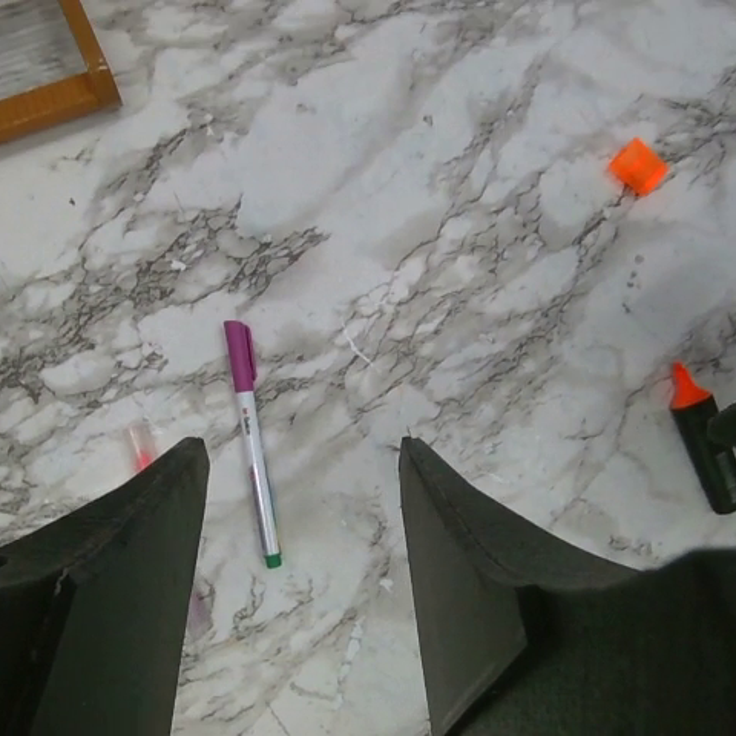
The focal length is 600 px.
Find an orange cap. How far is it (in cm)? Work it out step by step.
Pixel: (638, 167)
Edge pixels: (621, 151), (656, 186)
Size in pixels = √((656 - 621)² + (186 - 151)²) = 49 px
Real size ≈ 3.2 cm
Distance = focal length · real size / size in pixels = 600 · 3.2 / 49 = 39.2 cm
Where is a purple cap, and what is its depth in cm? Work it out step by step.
Pixel: (236, 330)
Edge pixels: (235, 321), (247, 390)
Size in pixels = √((247 - 235)² + (390 - 321)²) = 70 px
Real size ≈ 4.0 cm
Distance = focal length · real size / size in pixels = 600 · 4.0 / 70 = 34.3 cm
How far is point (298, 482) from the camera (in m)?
0.348
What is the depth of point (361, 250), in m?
0.369
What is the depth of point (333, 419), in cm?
35.5
